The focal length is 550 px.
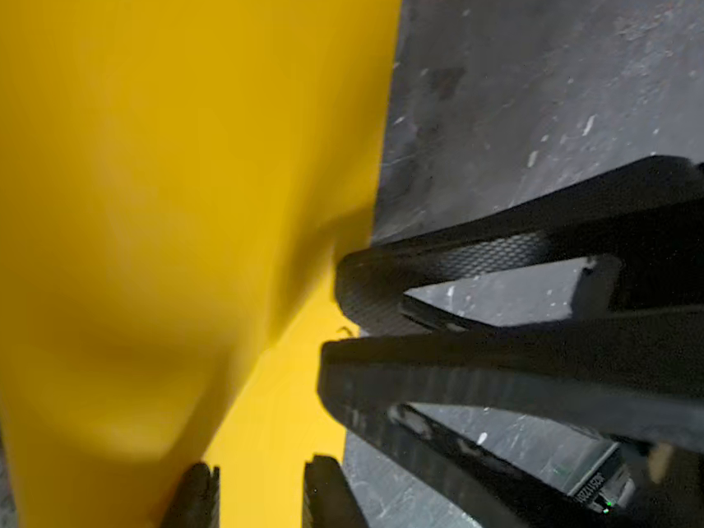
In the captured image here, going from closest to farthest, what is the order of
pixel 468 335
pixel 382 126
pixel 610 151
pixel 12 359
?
pixel 12 359, pixel 468 335, pixel 382 126, pixel 610 151

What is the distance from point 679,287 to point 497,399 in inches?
2.27

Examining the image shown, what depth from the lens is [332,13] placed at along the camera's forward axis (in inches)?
3.88

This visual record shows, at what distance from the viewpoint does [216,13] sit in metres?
0.080

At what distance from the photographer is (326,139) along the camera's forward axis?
112mm

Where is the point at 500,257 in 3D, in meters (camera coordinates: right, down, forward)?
(0.032, -0.002, 0.130)

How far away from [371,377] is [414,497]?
14.7 cm

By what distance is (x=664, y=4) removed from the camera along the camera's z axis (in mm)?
212

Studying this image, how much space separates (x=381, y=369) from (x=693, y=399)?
4.5 cm

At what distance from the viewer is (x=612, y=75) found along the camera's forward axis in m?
0.206

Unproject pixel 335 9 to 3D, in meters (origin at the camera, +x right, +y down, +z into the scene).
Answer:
(-0.003, -0.044, 0.098)

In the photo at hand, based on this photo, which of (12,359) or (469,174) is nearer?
(12,359)

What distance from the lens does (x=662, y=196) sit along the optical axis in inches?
4.87

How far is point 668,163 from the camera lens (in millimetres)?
131

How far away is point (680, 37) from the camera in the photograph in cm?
23.8

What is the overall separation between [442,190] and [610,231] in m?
0.044

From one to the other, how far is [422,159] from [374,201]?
0.018m

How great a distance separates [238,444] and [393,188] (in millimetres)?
68

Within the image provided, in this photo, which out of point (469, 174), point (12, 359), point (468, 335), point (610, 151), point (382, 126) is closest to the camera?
point (12, 359)

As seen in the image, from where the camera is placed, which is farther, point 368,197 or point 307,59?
point 368,197

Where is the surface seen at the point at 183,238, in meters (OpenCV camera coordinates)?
(-0.029, -0.004, 0.093)

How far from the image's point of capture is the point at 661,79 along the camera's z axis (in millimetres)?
243

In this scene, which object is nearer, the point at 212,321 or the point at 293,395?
the point at 212,321
